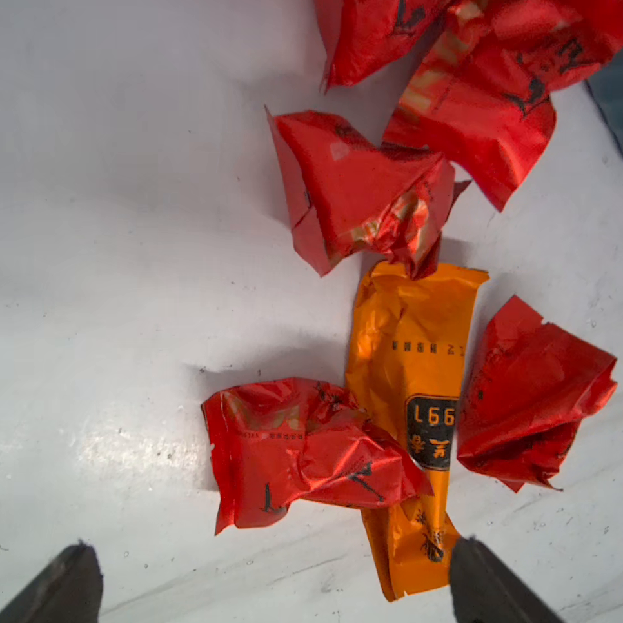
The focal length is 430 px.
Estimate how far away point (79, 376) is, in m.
0.16
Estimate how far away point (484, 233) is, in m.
0.20
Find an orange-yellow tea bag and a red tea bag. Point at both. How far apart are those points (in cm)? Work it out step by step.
Orange-yellow tea bag: at (410, 316), depth ≈ 17.5 cm
Red tea bag: at (298, 445), depth ≈ 15.5 cm
Difference in the image plane ≈ 6.4 cm
Depth difference = 17.5 − 15.5 = 2.0 cm
Straight-line distance = √(difference in the image plane² + depth difference²) = √(6.4² + 2.0²) = 6.7 cm
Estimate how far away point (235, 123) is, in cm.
15.9
